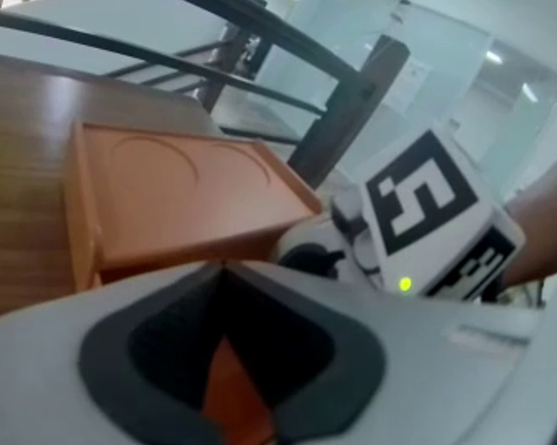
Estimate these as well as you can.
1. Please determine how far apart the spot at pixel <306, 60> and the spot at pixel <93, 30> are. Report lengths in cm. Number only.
170.6
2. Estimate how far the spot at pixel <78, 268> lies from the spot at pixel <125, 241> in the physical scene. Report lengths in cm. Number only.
5.3
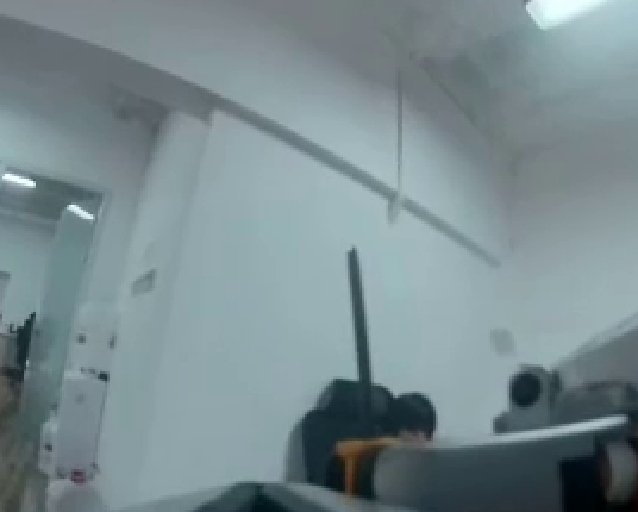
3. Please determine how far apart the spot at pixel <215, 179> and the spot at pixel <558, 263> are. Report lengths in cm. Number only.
266.8
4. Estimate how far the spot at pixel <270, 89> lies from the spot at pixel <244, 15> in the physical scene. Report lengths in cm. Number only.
43.6
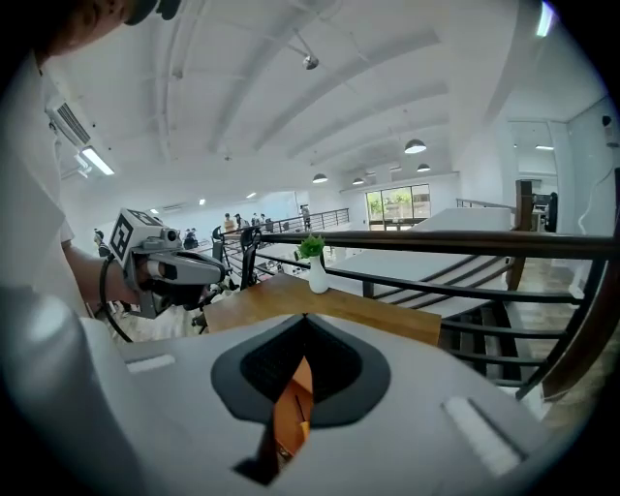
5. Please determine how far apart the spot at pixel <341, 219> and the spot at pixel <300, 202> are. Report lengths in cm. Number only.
221.1
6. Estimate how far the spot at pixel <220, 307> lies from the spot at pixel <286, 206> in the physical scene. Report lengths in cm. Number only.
601.8
